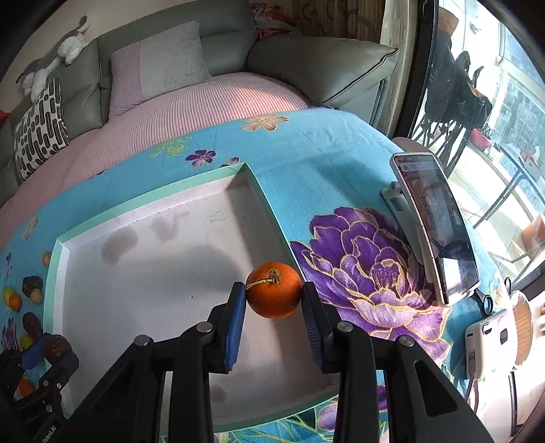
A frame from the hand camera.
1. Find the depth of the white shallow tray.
18.3 centimetres
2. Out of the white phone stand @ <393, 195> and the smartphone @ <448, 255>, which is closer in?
The smartphone
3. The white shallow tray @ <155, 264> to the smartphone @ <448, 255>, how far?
28.3 centimetres
